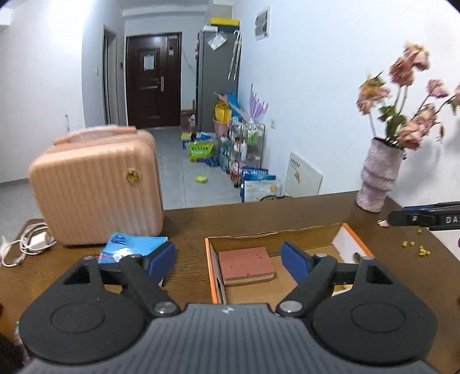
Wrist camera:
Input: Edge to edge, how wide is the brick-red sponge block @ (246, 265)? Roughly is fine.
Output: 10 centimetres
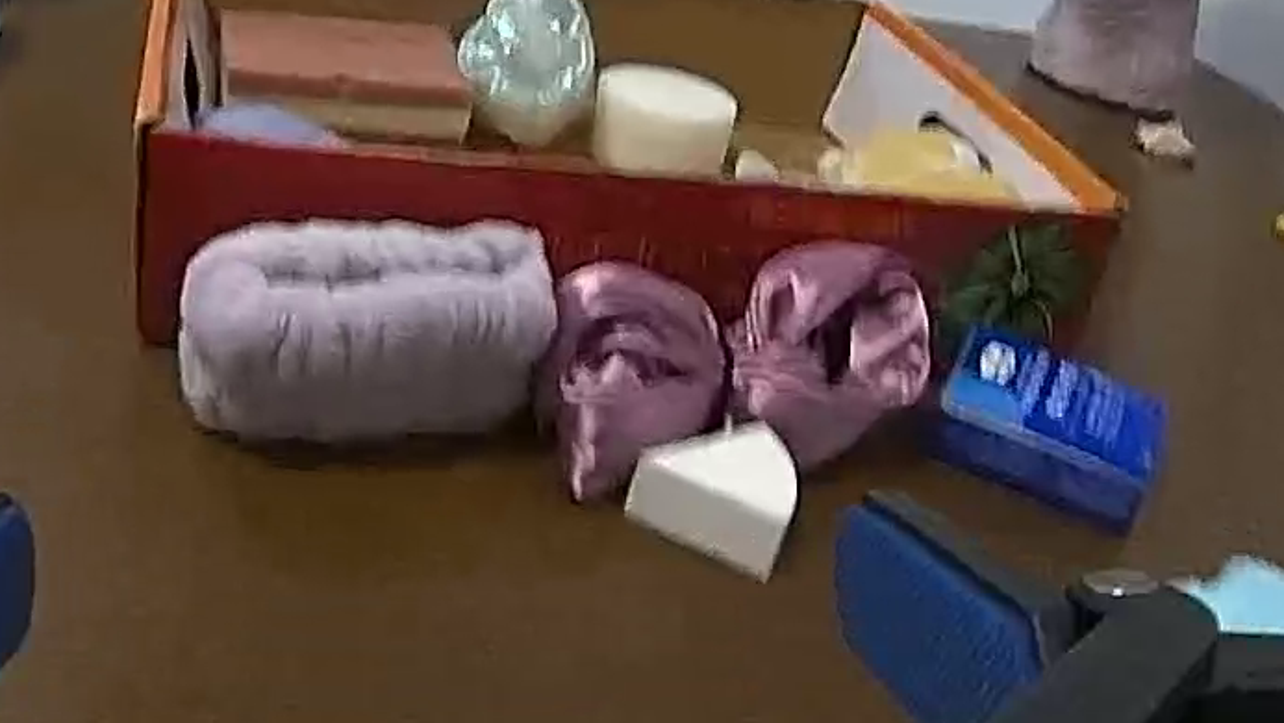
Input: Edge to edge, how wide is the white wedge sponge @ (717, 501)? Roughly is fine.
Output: 4 centimetres
